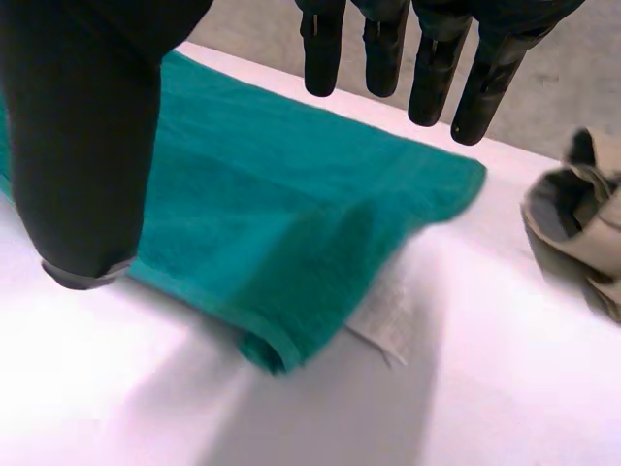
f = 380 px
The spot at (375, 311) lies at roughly 21.3 centimetres from the camera.
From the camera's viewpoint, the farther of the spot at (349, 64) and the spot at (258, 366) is the spot at (349, 64).
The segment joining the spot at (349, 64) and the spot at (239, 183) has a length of 47.4 centimetres.
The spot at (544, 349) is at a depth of 21.8 centimetres.
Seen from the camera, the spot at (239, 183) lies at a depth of 28.8 centimetres.
